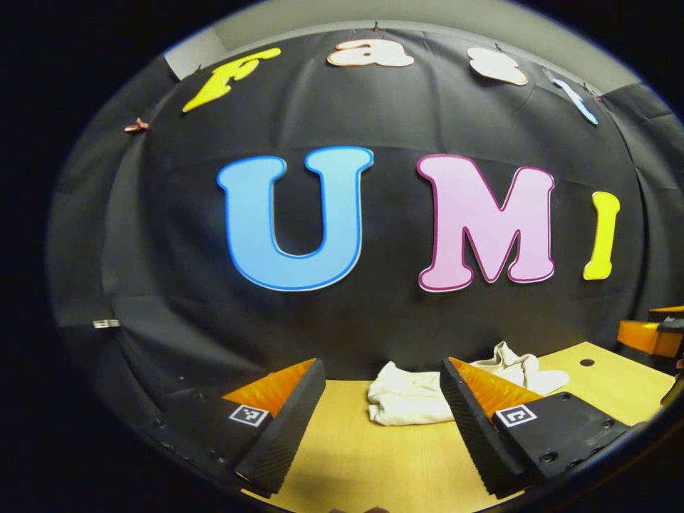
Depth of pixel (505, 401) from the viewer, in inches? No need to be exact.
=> 2 inches.
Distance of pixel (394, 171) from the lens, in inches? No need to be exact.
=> 15 inches.
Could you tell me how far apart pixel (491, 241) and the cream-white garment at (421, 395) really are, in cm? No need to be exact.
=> 41 centimetres.
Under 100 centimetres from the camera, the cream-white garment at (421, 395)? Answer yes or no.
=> Yes.
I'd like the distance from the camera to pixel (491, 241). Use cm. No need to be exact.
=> 36 centimetres.
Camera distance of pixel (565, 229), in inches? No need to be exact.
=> 13 inches.
